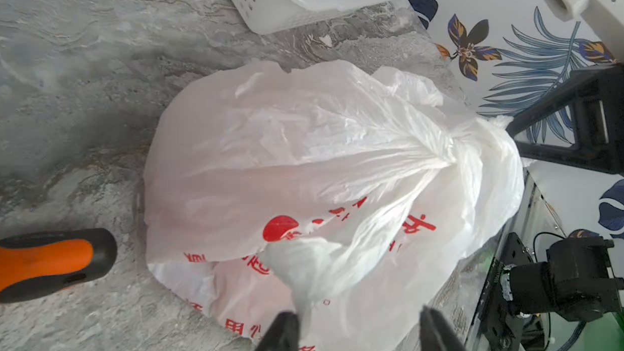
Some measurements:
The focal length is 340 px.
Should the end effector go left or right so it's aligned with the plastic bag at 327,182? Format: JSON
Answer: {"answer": "left"}
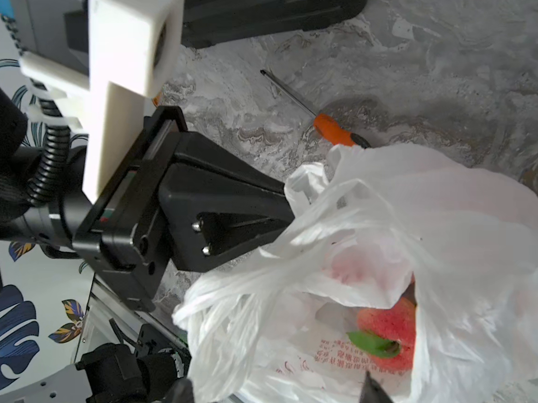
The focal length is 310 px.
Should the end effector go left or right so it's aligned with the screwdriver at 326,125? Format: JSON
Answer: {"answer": "right"}
